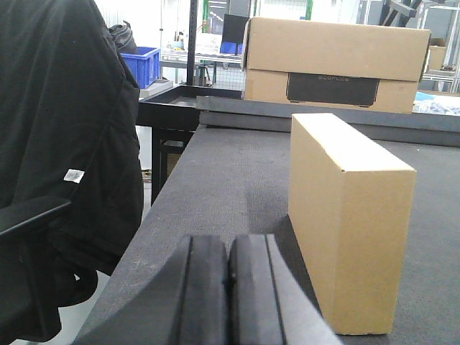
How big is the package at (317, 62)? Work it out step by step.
Real span ~ 48.7 cm
Endpoints: (244, 57), (421, 71)
Apparent span = sqrt((421 - 244)**2 + (71 - 57)**2) = 178 px
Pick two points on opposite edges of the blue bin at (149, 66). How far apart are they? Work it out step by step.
Real span ~ 20.9 cm
Endpoints: (138, 47), (156, 79)
Apparent span = sqrt((156 - 138)**2 + (79 - 47)**2) = 37 px
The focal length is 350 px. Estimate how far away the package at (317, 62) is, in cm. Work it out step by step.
Distance from the camera = focal length * real span / apparent span = 350 * 48.7 / 178 = 95.8 cm
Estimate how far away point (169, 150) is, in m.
1.59
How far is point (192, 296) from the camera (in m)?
0.08
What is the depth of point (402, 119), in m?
0.98
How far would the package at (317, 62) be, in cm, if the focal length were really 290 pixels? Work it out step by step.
Distance from the camera = focal length * real span / apparent span = 290 * 48.7 / 178 = 79.3 cm
